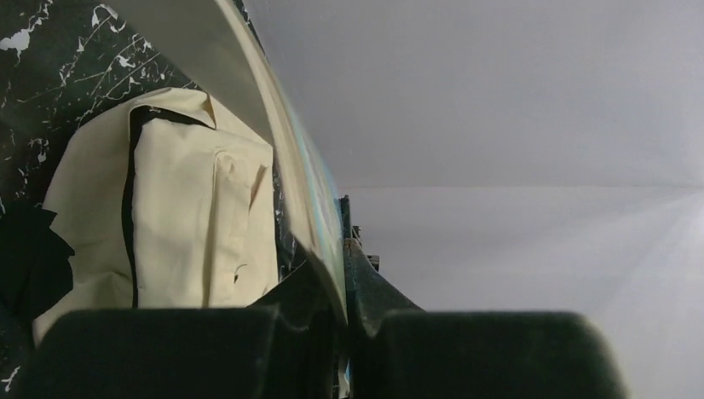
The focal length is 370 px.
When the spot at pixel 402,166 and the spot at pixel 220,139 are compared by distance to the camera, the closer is the spot at pixel 220,139.
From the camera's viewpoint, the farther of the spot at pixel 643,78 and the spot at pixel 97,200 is the spot at pixel 643,78.
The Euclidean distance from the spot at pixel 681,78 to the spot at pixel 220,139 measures 80 cm.
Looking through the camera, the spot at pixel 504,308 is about 84 cm away.
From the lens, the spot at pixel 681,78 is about 67 cm away.
